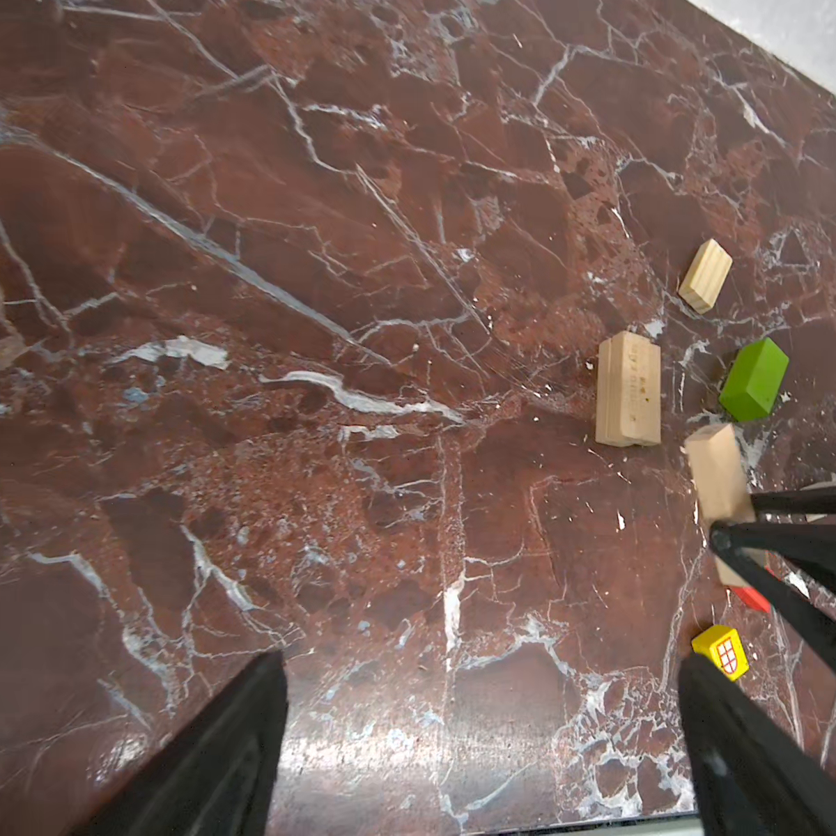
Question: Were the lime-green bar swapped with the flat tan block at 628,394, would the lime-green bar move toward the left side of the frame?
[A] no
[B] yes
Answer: [B] yes

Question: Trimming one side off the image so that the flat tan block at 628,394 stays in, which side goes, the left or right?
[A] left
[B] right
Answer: [A] left

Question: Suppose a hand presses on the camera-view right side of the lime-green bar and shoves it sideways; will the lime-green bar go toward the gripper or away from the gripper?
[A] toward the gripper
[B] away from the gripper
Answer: [A] toward the gripper

